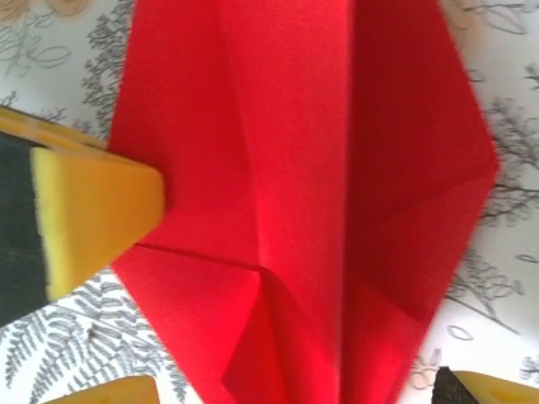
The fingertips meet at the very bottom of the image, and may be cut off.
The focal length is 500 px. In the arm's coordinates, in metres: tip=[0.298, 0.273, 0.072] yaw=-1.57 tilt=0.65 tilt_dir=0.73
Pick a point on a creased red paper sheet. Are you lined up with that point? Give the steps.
Creased red paper sheet: pixel (296, 98)
Going straight down, the gripper lands at: (372, 342)
Gap right in the image ≈ -0.014 m
Gap up in the image ≈ 0.065 m
Image right, in the arm's axes = (cos(yaw), sin(yaw)) = (cos(-1.57), sin(-1.57)) = (0.001, -1.000)
Image up, in the arm's axes = (-sin(yaw), cos(yaw)) = (1.000, 0.001)
Move = gap right × image right + gap up × image up = -0.014 × (0.001, -1.000) + 0.065 × (1.000, 0.001) = (0.065, 0.014) m
New position = tip + move = (0.298, 0.273) + (0.065, 0.014) = (0.363, 0.287) m
Distance to move = √(0.065² + 0.014²) = 0.066 m
Lined up (within 0.02 m)? 0.066 ≥ 0.02, so no
